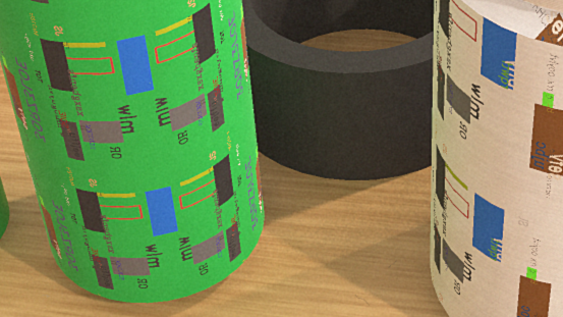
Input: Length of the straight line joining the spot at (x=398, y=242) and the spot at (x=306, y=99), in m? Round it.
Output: roughly 0.06 m
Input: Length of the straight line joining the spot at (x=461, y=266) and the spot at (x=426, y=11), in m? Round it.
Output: roughly 0.15 m
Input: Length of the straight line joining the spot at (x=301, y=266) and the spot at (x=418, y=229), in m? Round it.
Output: roughly 0.04 m
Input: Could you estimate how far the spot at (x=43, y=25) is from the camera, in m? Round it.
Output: roughly 0.34 m
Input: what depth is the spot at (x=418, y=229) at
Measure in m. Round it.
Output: roughly 0.43 m
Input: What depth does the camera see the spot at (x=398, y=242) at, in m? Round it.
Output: roughly 0.43 m
